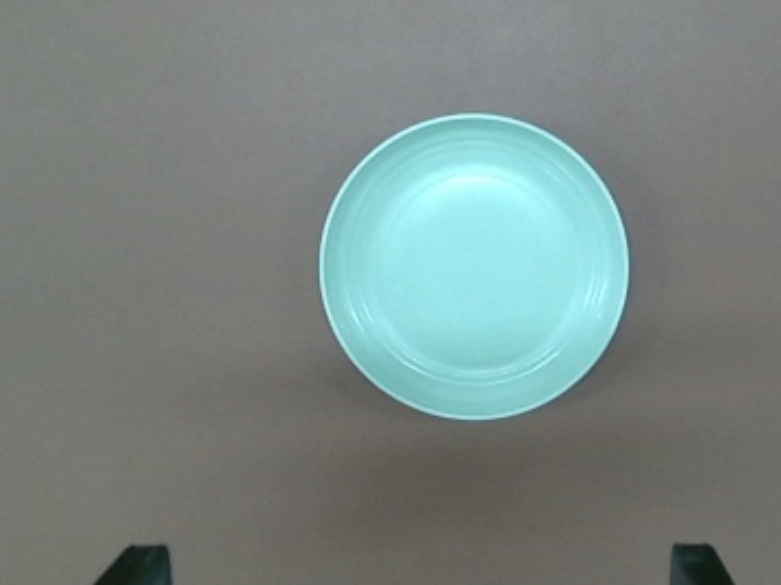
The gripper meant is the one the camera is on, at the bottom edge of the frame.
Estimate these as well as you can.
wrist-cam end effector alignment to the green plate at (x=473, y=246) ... 0.7cm right; 2.6cm up.
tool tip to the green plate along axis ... 39.5cm.
